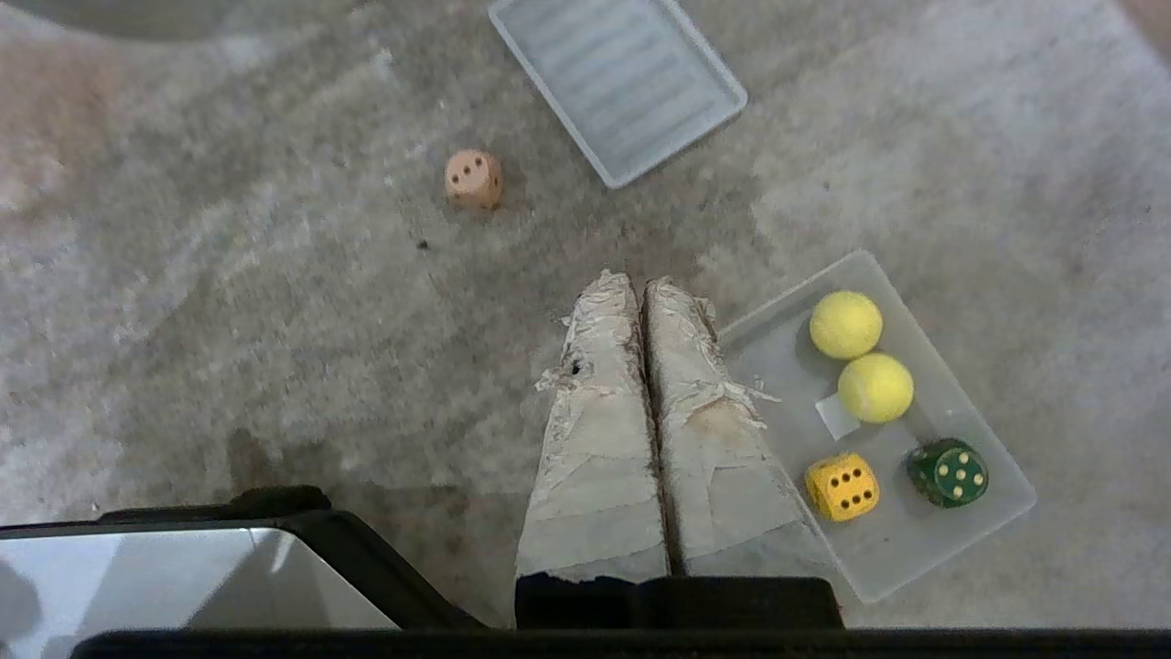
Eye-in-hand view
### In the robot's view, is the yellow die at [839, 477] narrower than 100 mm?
Yes.

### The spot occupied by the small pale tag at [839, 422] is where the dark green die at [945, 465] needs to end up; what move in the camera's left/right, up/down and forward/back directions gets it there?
Left: 70 mm, up: 30 mm and forward: 63 mm.

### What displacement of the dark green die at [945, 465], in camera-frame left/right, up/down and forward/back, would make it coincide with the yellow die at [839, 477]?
Left: 94 mm, down: 12 mm and forward: 8 mm.

